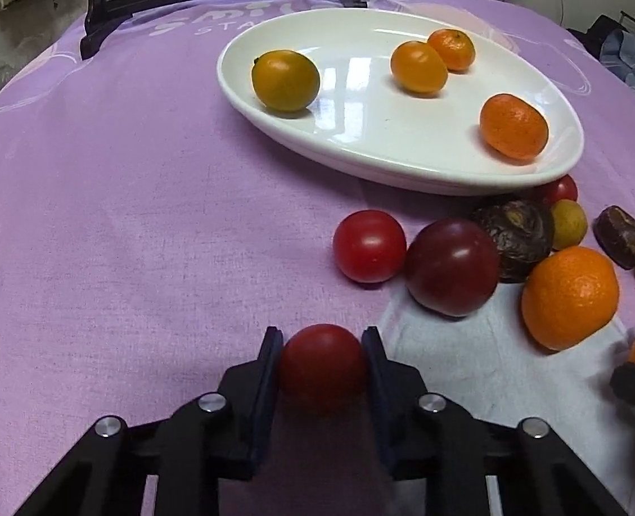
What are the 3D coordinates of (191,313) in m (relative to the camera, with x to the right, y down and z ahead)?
(-0.051, 0.023, 0.133)

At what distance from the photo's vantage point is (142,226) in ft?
0.508

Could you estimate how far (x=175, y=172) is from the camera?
17.6 cm

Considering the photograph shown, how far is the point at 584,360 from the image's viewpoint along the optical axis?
0.401 feet

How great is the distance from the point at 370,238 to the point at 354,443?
7.5 cm

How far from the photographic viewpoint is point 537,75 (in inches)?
8.57

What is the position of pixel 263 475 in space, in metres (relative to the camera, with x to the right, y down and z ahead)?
(-0.018, 0.074, 0.100)

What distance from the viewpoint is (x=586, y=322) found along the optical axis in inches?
3.94

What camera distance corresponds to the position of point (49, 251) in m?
0.144

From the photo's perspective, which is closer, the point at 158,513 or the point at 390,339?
the point at 158,513

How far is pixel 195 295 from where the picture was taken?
0.451 feet

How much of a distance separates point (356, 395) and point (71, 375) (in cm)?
11.7

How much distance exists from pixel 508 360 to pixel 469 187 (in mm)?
75

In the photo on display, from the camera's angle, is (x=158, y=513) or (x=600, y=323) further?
(x=600, y=323)

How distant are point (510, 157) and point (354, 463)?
178 millimetres

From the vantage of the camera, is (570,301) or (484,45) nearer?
(570,301)

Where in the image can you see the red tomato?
(324, 365)

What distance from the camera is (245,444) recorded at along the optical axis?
0.226ft
